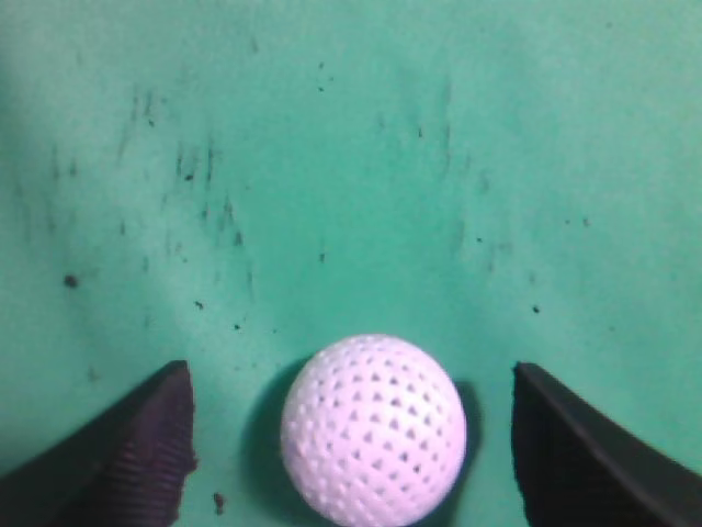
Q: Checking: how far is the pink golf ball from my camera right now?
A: 10.1 cm
